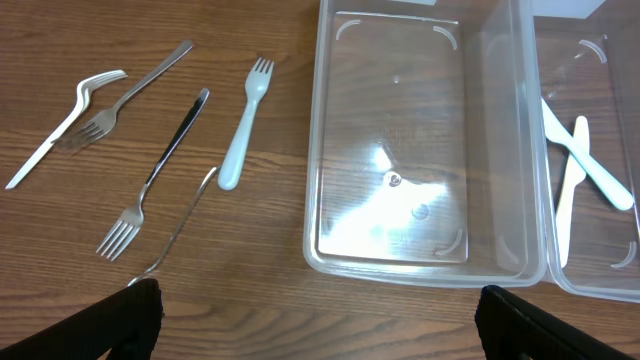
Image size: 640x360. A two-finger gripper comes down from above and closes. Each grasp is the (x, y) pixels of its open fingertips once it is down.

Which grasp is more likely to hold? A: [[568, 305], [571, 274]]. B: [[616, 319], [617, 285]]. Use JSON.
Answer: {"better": "A", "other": "slips"}

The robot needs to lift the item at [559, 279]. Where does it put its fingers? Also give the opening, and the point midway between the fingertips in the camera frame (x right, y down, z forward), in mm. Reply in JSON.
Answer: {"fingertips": [[564, 304], [567, 274]], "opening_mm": 29, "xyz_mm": [244, 108, 321]}

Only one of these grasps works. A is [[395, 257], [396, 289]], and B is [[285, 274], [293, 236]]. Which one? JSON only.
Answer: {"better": "A", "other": "slips"}

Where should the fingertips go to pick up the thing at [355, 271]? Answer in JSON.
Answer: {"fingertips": [[381, 293], [388, 251]]}

